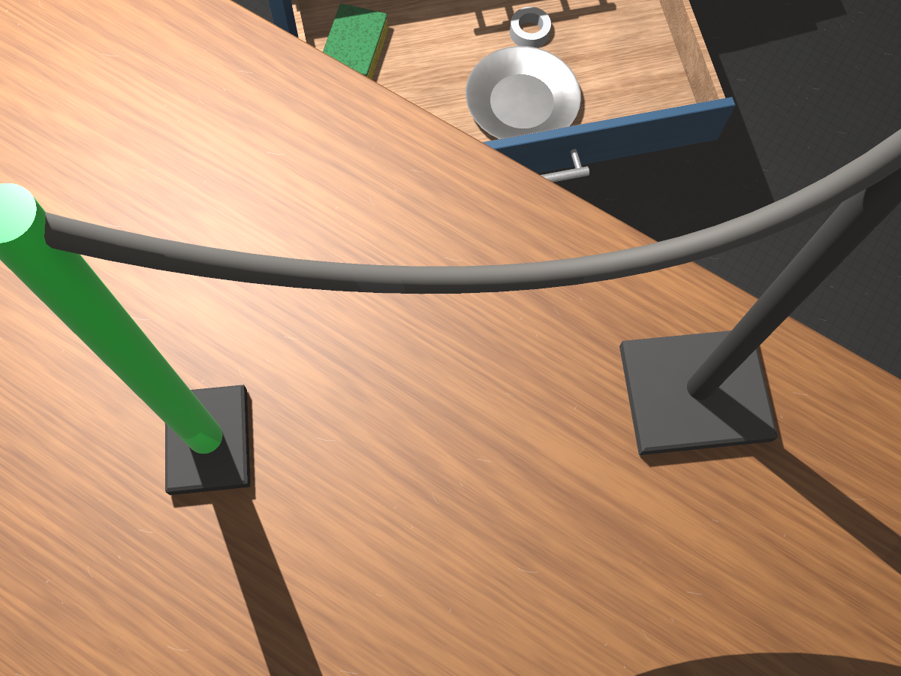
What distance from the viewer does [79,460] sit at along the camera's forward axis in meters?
0.621

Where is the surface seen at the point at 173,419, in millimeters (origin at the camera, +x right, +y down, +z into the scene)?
(-156, 46, 531)

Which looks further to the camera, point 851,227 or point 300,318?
point 300,318

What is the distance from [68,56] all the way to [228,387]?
0.307 meters

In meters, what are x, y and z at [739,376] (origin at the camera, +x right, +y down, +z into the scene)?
(0.194, 0.026, 0.636)

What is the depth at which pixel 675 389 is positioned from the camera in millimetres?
632

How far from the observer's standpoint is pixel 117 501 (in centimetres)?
61.3

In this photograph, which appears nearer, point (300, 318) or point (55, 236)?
point (55, 236)

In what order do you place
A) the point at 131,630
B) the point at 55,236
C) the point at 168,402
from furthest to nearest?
the point at 131,630, the point at 168,402, the point at 55,236

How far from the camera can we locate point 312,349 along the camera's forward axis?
2.137 feet

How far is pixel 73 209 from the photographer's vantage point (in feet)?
2.244

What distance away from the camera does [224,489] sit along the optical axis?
614 millimetres

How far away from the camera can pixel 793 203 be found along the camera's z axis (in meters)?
0.381

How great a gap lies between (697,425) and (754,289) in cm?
79.3

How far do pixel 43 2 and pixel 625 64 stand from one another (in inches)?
28.96

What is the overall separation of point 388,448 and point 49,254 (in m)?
0.325

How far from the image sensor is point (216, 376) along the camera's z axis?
2.110 ft

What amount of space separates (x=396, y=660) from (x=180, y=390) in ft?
0.713

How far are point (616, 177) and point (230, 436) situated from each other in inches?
37.07

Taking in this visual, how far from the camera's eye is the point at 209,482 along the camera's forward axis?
23.75 inches

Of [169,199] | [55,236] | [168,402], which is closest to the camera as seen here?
[55,236]

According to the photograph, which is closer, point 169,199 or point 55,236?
point 55,236

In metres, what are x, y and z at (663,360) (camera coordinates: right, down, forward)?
(0.144, 0.015, 0.639)
